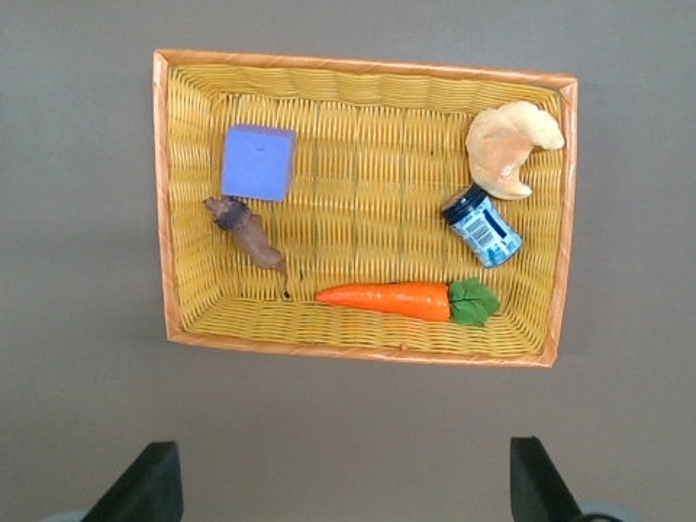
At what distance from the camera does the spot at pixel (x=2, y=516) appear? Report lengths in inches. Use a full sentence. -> From the lens, the spot at pixel (x=2, y=516) is about 27.5 inches away.
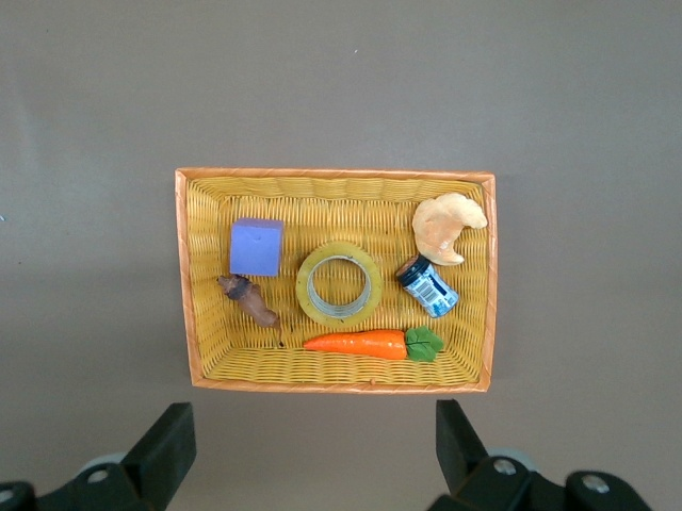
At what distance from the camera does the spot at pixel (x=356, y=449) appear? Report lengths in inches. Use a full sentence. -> From the lens, the spot at pixel (x=356, y=449) is about 23.9 inches away.
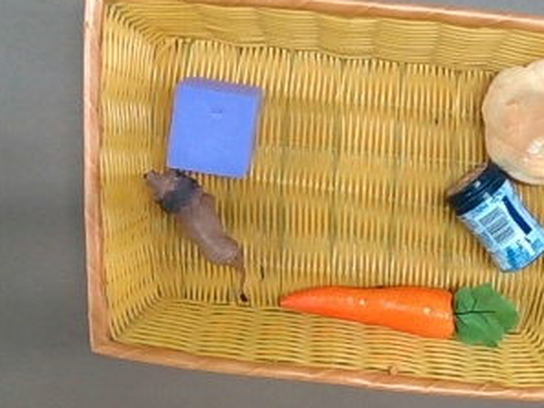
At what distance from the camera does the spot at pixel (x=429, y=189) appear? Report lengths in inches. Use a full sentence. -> From the lens, the spot at pixel (x=429, y=189) is about 22.4 inches away.
